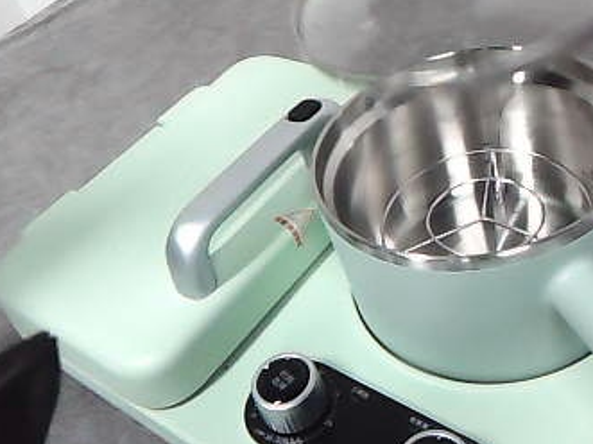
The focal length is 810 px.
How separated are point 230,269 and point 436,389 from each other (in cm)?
12.2

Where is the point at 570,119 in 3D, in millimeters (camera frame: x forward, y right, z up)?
(387, 134, 50)

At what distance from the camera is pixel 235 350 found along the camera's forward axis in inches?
17.19

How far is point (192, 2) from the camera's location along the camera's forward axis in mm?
888

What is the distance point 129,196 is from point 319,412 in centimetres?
19.7

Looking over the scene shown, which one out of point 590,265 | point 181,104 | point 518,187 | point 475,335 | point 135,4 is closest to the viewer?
point 590,265

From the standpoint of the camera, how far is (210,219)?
1.360 ft

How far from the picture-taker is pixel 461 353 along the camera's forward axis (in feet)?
1.213

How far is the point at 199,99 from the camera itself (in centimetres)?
57.0

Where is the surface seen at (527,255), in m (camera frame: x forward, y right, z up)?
(0.321, 0.093, -0.013)

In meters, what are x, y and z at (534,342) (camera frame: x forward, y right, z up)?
(0.356, 0.105, -0.053)

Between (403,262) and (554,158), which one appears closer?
(403,262)

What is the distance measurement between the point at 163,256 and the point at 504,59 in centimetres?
21.5

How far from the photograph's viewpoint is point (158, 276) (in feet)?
1.466

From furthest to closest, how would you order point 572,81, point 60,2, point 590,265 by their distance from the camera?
point 60,2, point 572,81, point 590,265

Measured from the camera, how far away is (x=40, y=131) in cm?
76.9

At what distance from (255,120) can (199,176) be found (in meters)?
0.056

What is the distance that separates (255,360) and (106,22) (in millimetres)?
594

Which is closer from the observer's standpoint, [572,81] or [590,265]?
[590,265]

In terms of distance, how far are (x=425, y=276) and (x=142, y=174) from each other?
0.246 m

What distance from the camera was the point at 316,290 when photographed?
1.483ft

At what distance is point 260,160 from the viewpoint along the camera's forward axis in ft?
1.427
